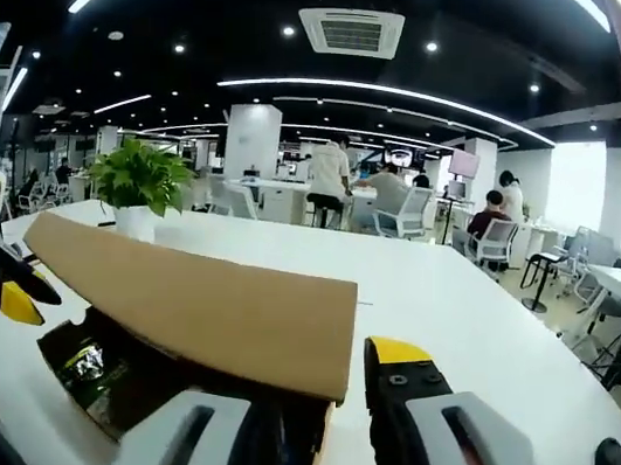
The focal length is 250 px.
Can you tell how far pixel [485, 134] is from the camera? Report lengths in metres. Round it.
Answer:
about 4.4 m
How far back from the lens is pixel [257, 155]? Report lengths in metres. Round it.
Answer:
about 5.3 m
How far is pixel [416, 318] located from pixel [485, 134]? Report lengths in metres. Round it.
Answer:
about 6.0 m
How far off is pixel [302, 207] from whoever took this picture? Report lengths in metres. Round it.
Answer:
about 3.5 m
